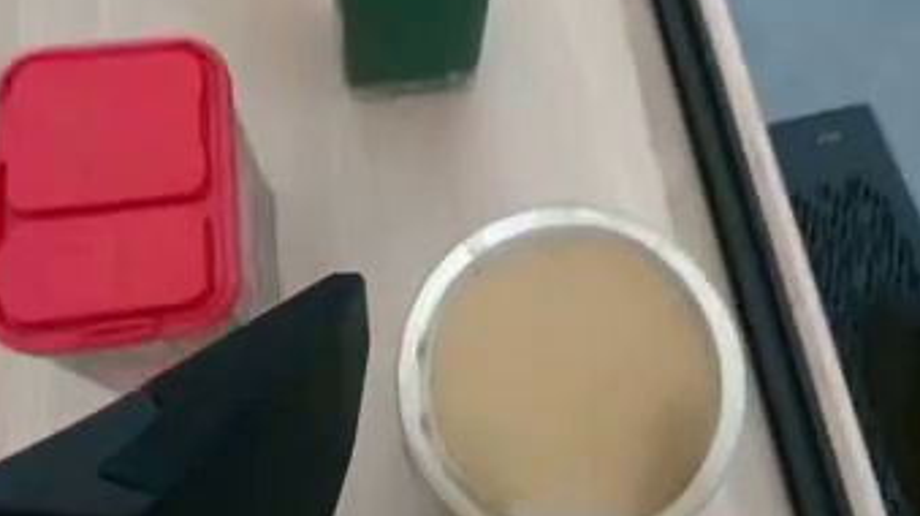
Query: which direction does the tan-lidded jar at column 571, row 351 need to be dragged to reach the lid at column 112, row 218, right or left?
A. left
B. right
Result: A
Query: In this photo, which way must the tan-lidded jar travel vertically to reach the lid: up or down?
A. up
B. down
Result: A
